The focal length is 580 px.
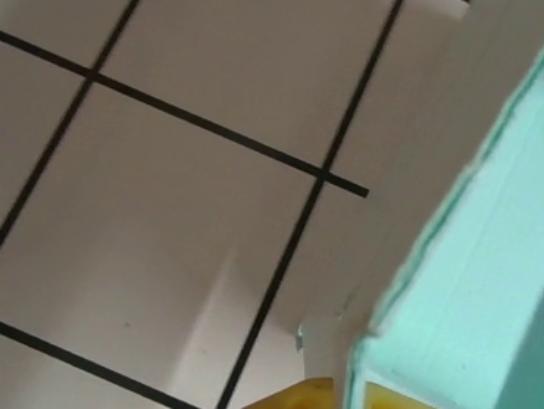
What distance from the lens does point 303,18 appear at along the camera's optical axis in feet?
0.801

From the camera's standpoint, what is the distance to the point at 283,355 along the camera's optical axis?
0.708 feet

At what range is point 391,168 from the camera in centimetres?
23.0

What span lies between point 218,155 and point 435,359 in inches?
4.48

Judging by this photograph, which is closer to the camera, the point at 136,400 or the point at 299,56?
the point at 136,400

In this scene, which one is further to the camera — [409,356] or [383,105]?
[383,105]

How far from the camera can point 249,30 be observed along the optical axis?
0.243 m

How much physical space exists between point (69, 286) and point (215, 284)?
0.053m

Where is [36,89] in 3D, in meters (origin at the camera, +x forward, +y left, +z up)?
(0.236, 0.092, 0.045)

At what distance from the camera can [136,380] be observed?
214 mm

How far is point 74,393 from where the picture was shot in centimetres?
21.3

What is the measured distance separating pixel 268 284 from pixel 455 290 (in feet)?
0.233

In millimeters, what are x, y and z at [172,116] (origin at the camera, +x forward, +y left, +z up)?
(235, 39, 35)

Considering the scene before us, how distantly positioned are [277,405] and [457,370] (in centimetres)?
14.9

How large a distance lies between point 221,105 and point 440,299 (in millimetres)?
115

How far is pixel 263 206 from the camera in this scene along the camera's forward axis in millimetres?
227

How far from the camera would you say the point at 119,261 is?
0.223 meters

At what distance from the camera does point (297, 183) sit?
229 mm

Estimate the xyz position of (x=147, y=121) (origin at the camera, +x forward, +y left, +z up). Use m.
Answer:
(0.234, 0.048, 0.033)

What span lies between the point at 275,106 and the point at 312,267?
0.066 meters
